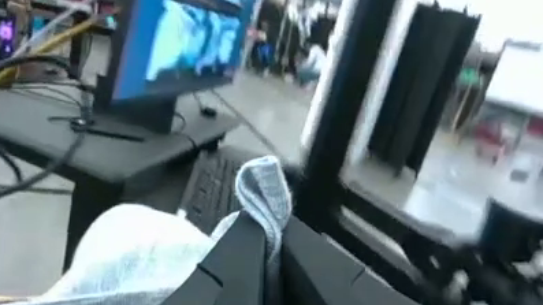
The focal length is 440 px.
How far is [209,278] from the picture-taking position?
71 mm

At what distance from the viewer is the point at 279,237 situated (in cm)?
9.4

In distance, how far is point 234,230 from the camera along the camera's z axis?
9.4 centimetres

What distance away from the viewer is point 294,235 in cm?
9.2

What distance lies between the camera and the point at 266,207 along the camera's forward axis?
0.335ft

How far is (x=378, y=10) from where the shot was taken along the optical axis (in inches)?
15.33
